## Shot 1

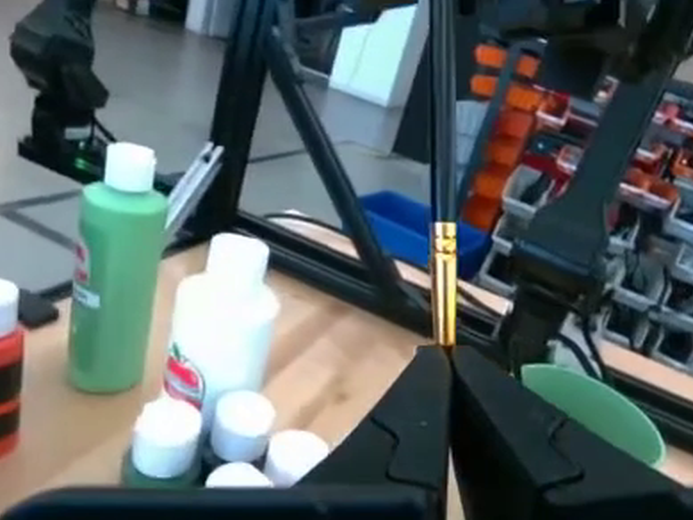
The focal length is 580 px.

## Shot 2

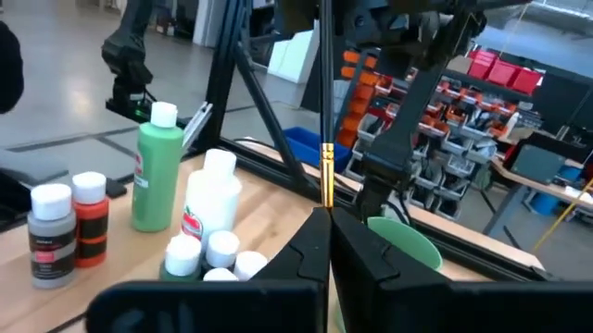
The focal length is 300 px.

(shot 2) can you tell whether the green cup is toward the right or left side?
right

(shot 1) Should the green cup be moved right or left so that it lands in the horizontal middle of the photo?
left

